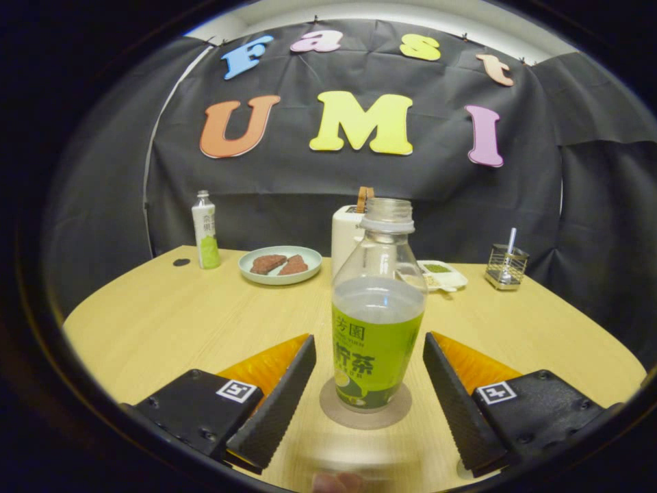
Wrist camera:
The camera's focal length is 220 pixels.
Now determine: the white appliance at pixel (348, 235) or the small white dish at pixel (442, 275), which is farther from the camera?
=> The farther one is the small white dish.
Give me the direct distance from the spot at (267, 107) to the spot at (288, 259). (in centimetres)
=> approx 62.8 cm
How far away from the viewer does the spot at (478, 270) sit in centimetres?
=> Maybe 52.9 cm.
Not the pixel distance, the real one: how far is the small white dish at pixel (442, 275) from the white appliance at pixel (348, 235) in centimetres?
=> That's roughly 26.7 cm.
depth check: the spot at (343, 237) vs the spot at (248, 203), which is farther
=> The spot at (248, 203) lies farther out.
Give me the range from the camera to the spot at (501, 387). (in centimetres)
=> The spot at (501, 387) sits about 4.9 cm away.
